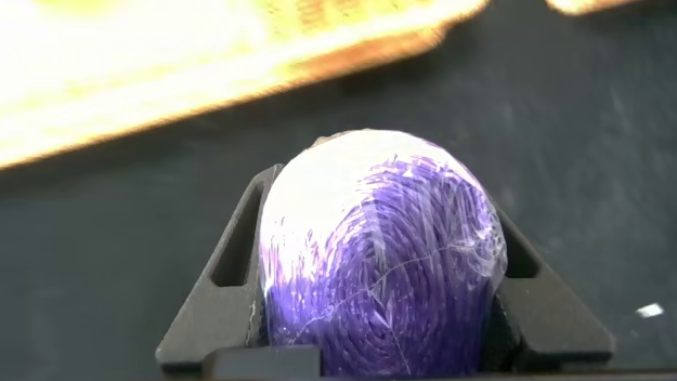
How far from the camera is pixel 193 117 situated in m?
0.253

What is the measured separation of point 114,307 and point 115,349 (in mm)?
31

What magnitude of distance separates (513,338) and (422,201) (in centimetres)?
3.2

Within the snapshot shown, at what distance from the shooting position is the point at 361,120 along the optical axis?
26.9 cm

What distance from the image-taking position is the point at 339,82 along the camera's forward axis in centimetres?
26.5

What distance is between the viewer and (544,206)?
293 millimetres

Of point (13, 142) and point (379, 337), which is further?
point (13, 142)

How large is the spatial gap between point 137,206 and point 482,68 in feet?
0.935

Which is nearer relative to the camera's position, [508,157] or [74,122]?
[74,122]

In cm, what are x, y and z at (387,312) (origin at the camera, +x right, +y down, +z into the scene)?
(1.0, 2.4, 7.1)

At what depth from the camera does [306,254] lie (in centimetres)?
7.4

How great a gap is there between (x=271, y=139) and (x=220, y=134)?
0.122 ft

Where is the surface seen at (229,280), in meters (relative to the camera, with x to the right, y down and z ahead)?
(-0.026, 0.021, 0.082)

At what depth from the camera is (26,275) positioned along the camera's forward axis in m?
0.243

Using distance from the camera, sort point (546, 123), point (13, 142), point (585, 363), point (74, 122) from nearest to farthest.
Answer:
point (585, 363), point (74, 122), point (13, 142), point (546, 123)

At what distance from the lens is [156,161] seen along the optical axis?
0.823 feet

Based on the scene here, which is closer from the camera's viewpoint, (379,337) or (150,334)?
(379,337)

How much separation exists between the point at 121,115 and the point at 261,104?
9.2 cm

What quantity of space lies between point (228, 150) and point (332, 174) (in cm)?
19.5

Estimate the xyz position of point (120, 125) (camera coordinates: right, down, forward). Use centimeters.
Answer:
(-14.6, -4.4, 23.0)

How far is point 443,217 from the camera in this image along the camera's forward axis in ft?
0.249

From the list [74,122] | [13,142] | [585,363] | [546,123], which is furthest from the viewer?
[546,123]

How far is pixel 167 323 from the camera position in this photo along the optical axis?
0.256 metres
